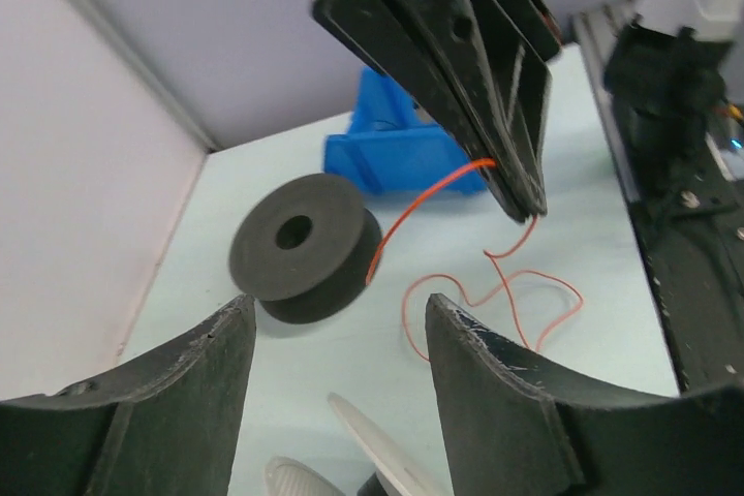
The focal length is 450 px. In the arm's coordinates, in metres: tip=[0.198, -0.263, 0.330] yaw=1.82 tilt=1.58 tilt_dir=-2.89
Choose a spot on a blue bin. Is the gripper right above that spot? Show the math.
Blue bin: pixel (395, 152)
Spot straight below the gripper: (512, 494)
Offset right in the picture ≈ -0.039 m
Offset up in the picture ≈ 0.369 m
Picture right, in the arm's axes = (cos(yaw), sin(yaw)) = (cos(1.82), sin(1.82)) = (-0.247, 0.969)
Picture up, in the arm's axes = (-sin(yaw), cos(yaw)) = (-0.969, -0.247)
Move = offset right · picture right + offset up · picture up = -0.039 · (-0.247, 0.969) + 0.369 · (-0.969, -0.247) = (-0.348, -0.129) m
Goal = tip + move = (0.198, -0.263) + (-0.348, -0.129) = (-0.150, -0.392) m
Length of the move = √((-0.348)² + (-0.129)²) = 0.371 m
Lined up (within 0.02 m)? 0.371 ≥ 0.02, so no
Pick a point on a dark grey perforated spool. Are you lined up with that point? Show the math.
Dark grey perforated spool: pixel (307, 240)
Spot straight below the gripper: (512, 494)
Offset right in the picture ≈ -0.169 m
Offset up in the picture ≈ 0.285 m
Picture right, in the arm's axes = (cos(yaw), sin(yaw)) = (cos(1.82), sin(1.82)) = (-0.247, 0.969)
Picture up, in the arm's axes = (-sin(yaw), cos(yaw)) = (-0.969, -0.247)
Move = offset right · picture right + offset up · picture up = -0.169 · (-0.247, 0.969) + 0.285 · (-0.969, -0.247) = (-0.234, -0.234) m
Goal = tip + move = (0.198, -0.263) + (-0.234, -0.234) = (-0.036, -0.497) m
Length of the move = √((-0.234)² + (-0.234)²) = 0.331 m
Lined up (within 0.02 m)? 0.331 ≥ 0.02, so no
